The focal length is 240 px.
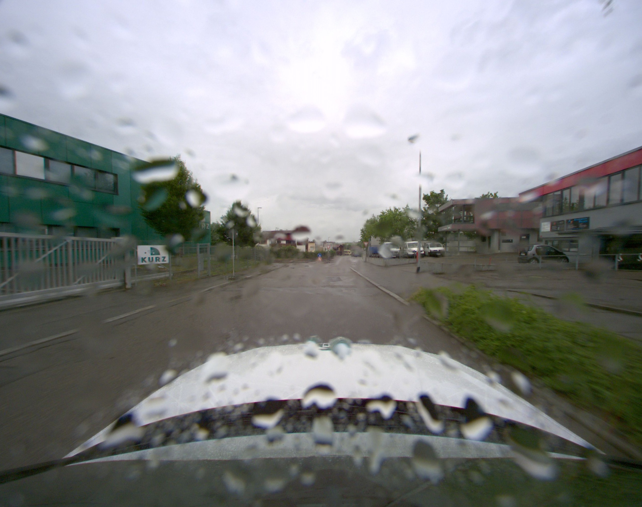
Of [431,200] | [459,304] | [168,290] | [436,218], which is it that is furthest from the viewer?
[436,218]

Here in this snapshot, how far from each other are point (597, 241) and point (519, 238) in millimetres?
14358

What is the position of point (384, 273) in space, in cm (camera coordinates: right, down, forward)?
(419, 148, 1705)

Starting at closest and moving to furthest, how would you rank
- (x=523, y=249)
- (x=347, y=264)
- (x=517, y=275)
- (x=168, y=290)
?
(x=168, y=290)
(x=517, y=275)
(x=523, y=249)
(x=347, y=264)

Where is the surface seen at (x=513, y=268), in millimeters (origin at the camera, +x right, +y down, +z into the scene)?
(10686, 928, 13678)

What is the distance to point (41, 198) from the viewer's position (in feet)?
46.5

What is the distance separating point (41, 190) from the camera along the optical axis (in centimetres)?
1420

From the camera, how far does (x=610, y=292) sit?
274 inches

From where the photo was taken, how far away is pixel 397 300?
7.53 meters

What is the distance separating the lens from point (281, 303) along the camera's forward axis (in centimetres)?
736

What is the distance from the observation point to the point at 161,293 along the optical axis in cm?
942

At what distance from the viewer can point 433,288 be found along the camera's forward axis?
7032 millimetres

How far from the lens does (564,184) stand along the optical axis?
60.6 feet

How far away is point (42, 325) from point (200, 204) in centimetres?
1538

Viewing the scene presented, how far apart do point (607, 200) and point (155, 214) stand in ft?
97.2

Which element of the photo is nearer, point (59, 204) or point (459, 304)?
point (459, 304)

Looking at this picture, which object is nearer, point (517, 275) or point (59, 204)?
point (517, 275)

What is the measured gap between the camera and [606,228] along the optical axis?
496 inches

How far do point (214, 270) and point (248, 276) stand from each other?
355cm

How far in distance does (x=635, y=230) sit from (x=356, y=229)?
96.8ft

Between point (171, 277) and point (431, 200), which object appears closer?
point (171, 277)

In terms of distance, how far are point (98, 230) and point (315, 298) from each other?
22233mm

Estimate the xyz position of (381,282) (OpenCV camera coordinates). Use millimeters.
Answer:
(2700, 1465, 11613)
